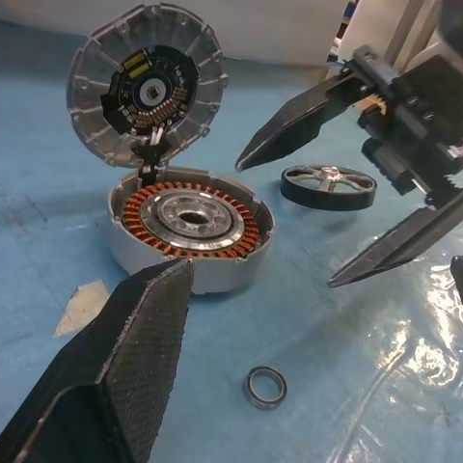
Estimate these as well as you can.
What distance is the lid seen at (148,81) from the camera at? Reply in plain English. In camera coordinates, the lid seen at (148,81) has a depth of 0.198 m.
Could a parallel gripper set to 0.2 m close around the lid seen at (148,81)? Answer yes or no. Yes.
